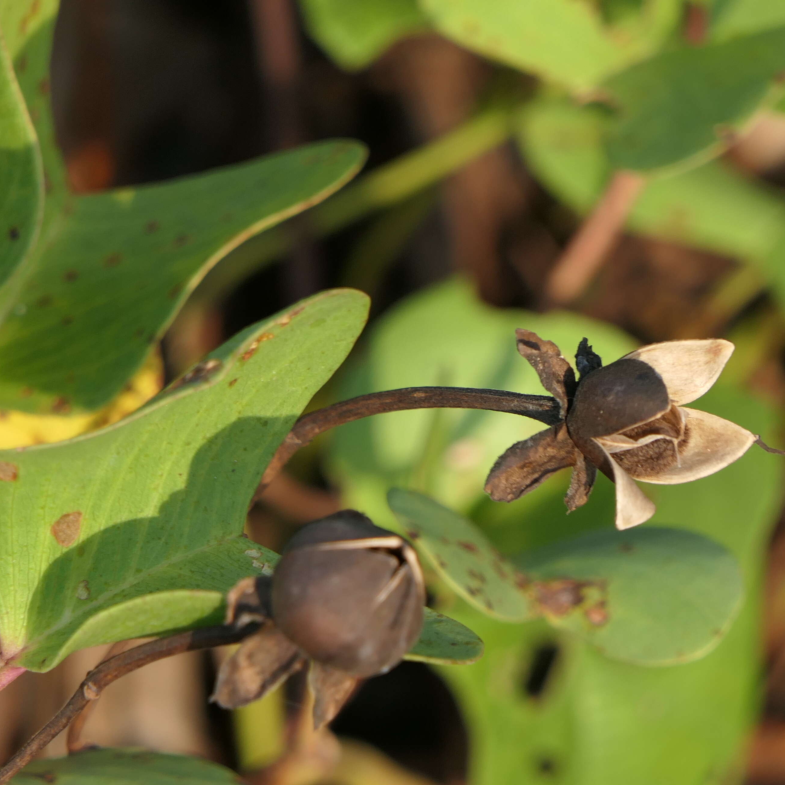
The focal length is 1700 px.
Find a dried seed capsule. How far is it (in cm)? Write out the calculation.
Location: (349, 594)
Endpoints: (306, 525), (393, 665)
Size in the image = √((393 − 306)² + (665 − 525)²) = 165 px
Physical size ≈ 1.3 cm
Distance from the camera = focal length × physical size / size in the image = 1700 × 1.3 / 165 = 13.4 cm
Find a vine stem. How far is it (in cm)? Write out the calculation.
Location: (407, 401)
Endpoints: (288, 434), (556, 401)
Size in the image = √((556 − 288)² + (434 − 401)²) = 270 px
Physical size ≈ 2.4 cm
Distance from the camera = focal length × physical size / size in the image = 1700 × 2.4 / 270 = 15.1 cm
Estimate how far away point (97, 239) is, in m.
0.198
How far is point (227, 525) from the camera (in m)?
0.155
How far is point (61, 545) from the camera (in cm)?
15.5
